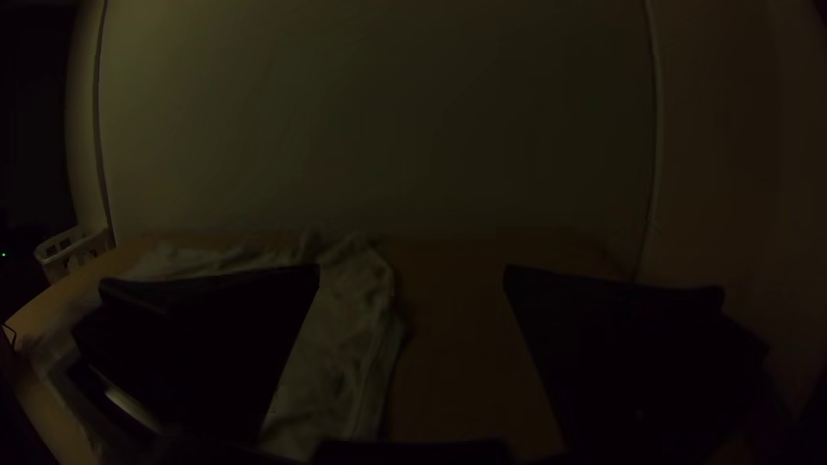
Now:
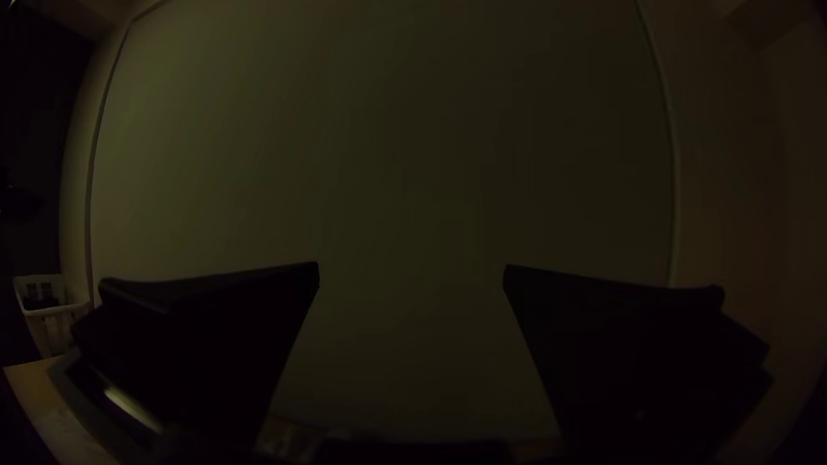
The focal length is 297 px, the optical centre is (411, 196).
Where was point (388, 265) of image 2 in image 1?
[386, 46]
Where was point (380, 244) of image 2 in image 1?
[378, 31]
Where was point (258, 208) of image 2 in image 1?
[267, 34]
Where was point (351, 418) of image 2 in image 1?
[368, 220]
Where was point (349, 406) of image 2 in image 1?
[364, 205]
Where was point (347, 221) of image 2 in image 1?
[347, 19]
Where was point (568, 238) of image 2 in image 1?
[543, 18]
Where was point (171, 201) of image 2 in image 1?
[183, 67]
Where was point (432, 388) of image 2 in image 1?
[443, 166]
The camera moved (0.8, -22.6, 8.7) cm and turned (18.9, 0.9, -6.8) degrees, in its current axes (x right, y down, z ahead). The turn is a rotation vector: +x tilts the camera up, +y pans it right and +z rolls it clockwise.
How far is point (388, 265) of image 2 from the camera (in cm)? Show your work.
Same point in image 1: (386, 46)
Lens distortion: too large to triangulate
Depth ~ 49.1 cm
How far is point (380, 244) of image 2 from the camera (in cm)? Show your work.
Same point in image 1: (378, 31)
Lens distortion: too large to triangulate
Depth ~ 49.4 cm
